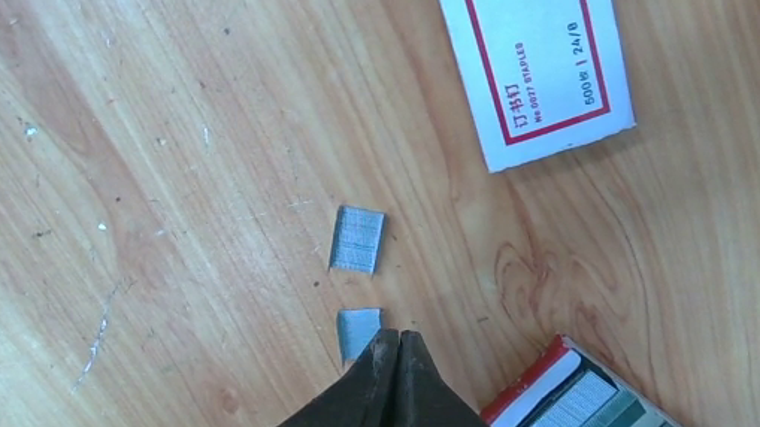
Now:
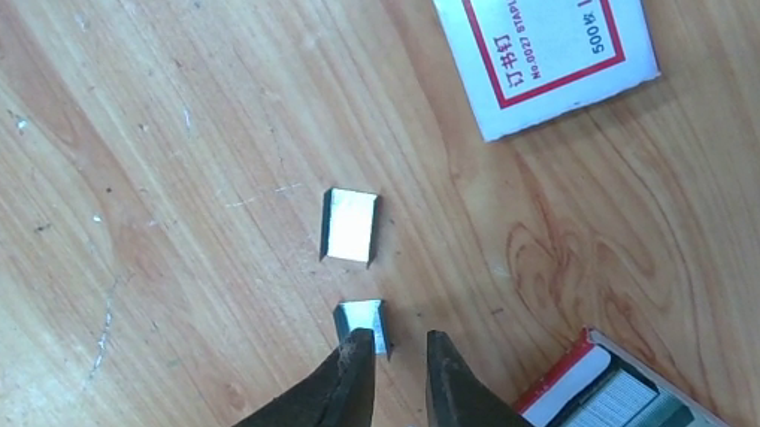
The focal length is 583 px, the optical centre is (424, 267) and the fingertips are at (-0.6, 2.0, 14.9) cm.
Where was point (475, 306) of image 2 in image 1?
[464, 315]
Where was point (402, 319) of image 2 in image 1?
[398, 326]
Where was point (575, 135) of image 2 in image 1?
[558, 168]
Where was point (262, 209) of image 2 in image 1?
[272, 223]
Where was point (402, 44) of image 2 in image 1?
[417, 83]
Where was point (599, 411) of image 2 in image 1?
[568, 406]
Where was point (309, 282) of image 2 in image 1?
[312, 292]
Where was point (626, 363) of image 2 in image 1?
[593, 364]
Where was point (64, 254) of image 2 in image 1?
[63, 260]
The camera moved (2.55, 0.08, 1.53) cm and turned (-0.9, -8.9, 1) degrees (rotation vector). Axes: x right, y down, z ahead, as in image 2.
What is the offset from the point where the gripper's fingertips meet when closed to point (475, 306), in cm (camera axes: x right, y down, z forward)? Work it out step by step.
In image 1: (464, 315)
Lens distortion: small
Without the rotation = (464, 315) rotated by (0.9, 8.9, -1) degrees = (557, 305)
Shift in x = 557 - 475 = 82 px
Pixels from centre = 557 - 424 = 133 px
Depth = (focal length × move right - pixels from centre × move ahead) / shift = (583 × 2.55 - 133 × 1.53) / 82 = (1486.65 - 203.49) / 82 = 1283.16 / 82 = 15.6 cm
Right of the camera = (x - centre x) × depth / focal length = (475 - 424) × 15.6 / 583 = 1.4 cm
Down from the camera = (y - centre y) × depth / focal length = (306 - 267) × 15.6 / 583 = 1.0 cm
From the fingertips = (right, down, depth) - fingertips = (1.4, 1.0, 15.6) - (-0.6, 2.0, 14.9) = (2.0, -1.0, 0.7) cm
Between the fingers? maybe
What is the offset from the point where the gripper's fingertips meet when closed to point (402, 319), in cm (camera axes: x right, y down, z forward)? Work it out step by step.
In image 1: (398, 326)
Lens distortion: small
Without the rotation = (398, 326) rotated by (0.9, 8.9, -1) degrees = (490, 317)
Shift in x = 490 - 402 = 88 px
Pixels from centre = 490 - 424 = 66 px
Depth = (focal length × move right - pixels from centre × move ahead) / shift = (583 × 2.55 - 66 × 1.53) / 88 = (1486.65 - 100.98) / 88 = 1385.67 / 88 = 15.7 cm
Right of the camera = (x - centre x) × depth / focal length = (402 - 424) × 15.7 / 583 = -0.6 cm
Down from the camera = (y - centre y) × depth / focal length = (319 - 267) × 15.7 / 583 = 1.4 cm
From the fingertips = (right, down, depth) - fingertips = (-0.6, 1.4, 15.7) - (-0.6, 2.0, 14.9) = (0.0, -0.6, 0.8) cm
Between the fingers? maybe
